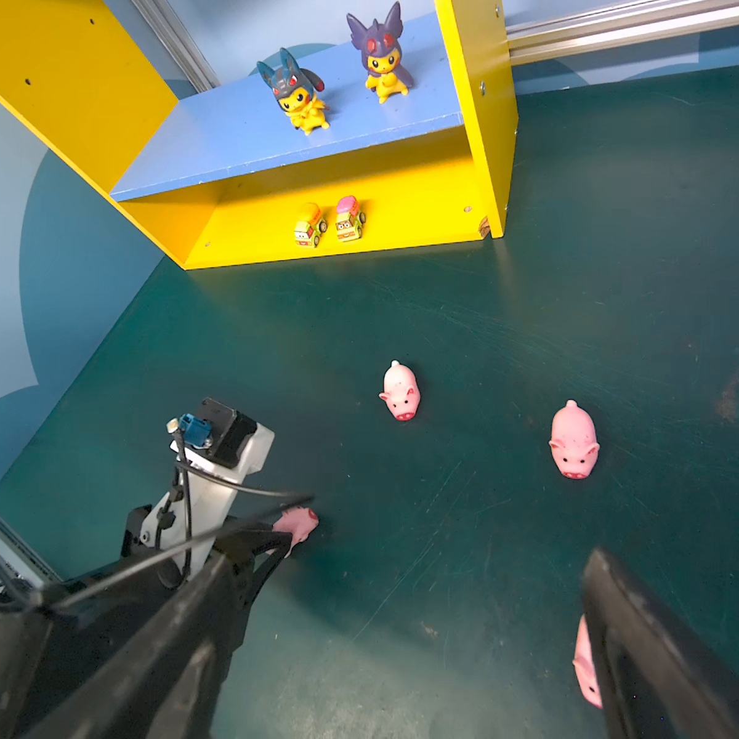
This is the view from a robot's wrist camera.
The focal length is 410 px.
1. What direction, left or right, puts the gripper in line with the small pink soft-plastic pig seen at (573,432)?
Right!
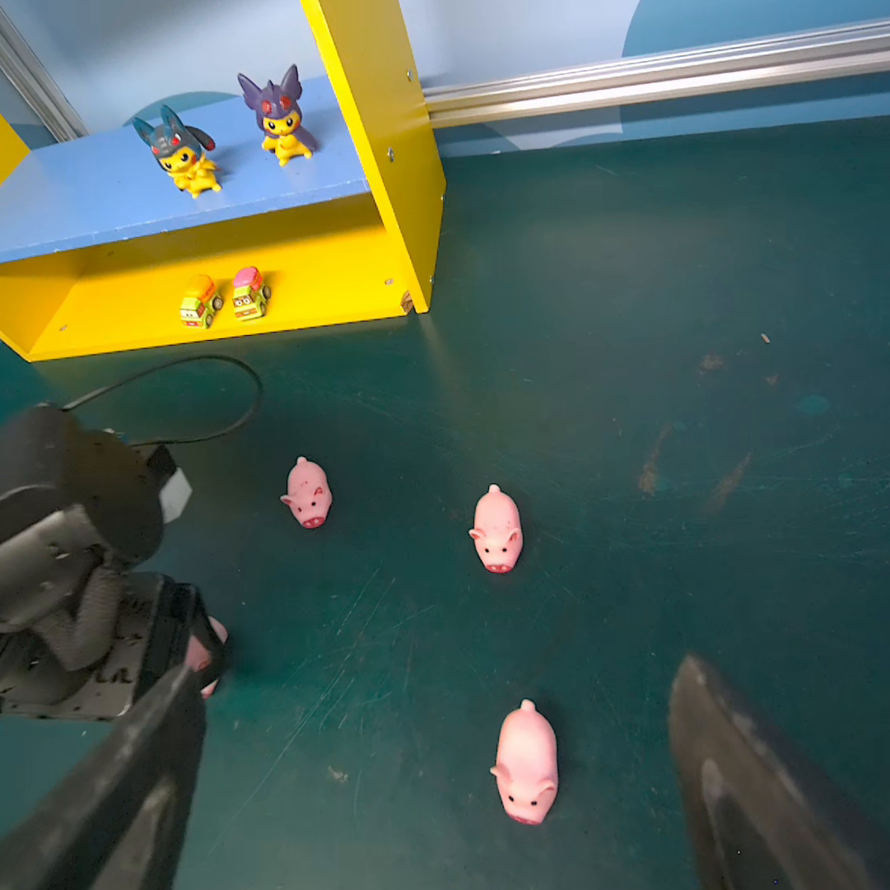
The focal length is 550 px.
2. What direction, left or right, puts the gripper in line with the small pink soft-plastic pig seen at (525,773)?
Right!
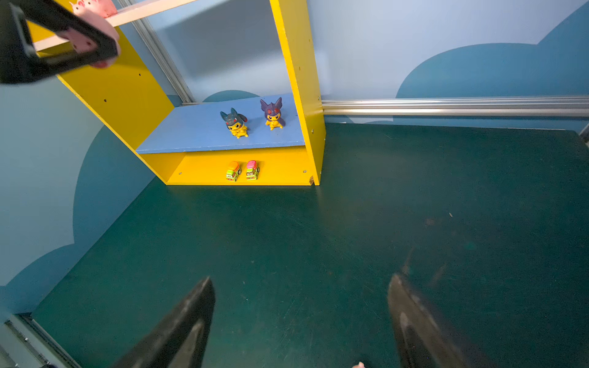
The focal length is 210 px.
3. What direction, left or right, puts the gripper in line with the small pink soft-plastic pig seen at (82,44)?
Left!
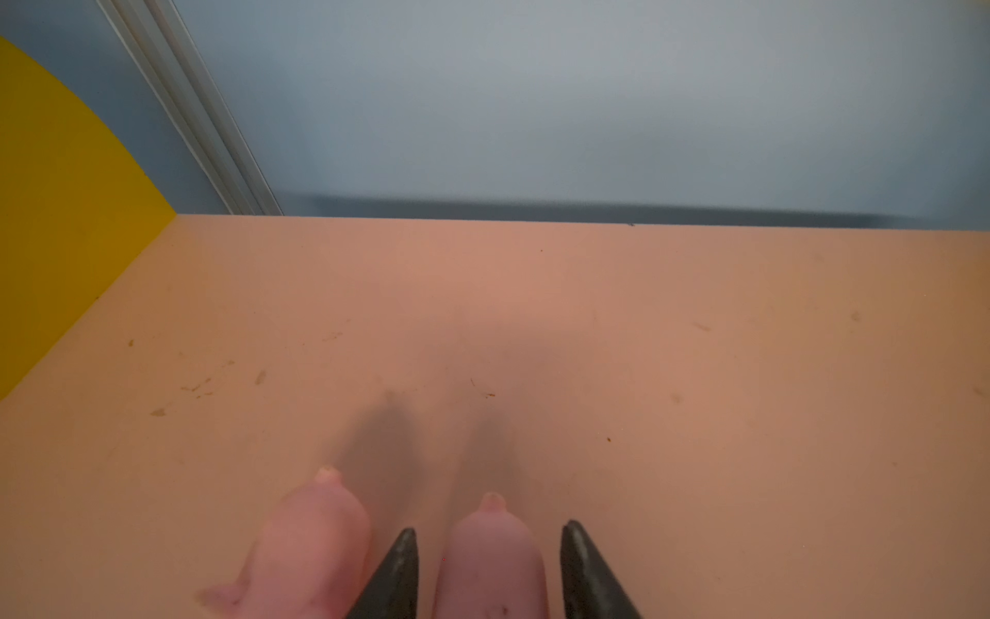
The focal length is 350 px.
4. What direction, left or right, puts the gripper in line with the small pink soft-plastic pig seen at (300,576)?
Left!
